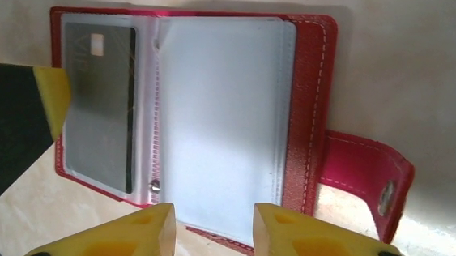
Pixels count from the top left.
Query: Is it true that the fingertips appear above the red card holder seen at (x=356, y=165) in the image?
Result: no
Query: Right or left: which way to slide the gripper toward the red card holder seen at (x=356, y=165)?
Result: right
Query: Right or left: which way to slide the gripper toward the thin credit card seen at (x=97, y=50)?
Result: left
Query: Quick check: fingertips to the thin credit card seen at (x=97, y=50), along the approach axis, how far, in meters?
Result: about 0.092m
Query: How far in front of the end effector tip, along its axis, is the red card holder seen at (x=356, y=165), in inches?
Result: about 0.9in
